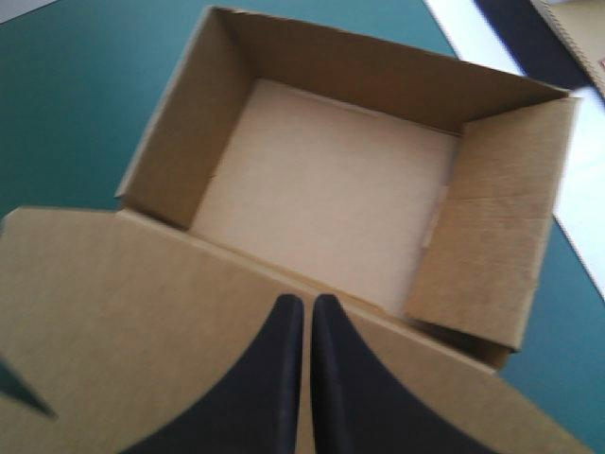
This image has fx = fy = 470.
* **the spot at pixel (x=241, y=173) z-depth:** 430 millimetres
* **depth order the box at (x=321, y=180) vs the spot at pixel (x=50, y=15) - farther:** the spot at pixel (x=50, y=15)
* **the spot at pixel (x=34, y=64) range from camera:** 518 millimetres
* **more distant of the spot at pixel (x=435, y=316) / the spot at pixel (x=288, y=321):** the spot at pixel (x=435, y=316)
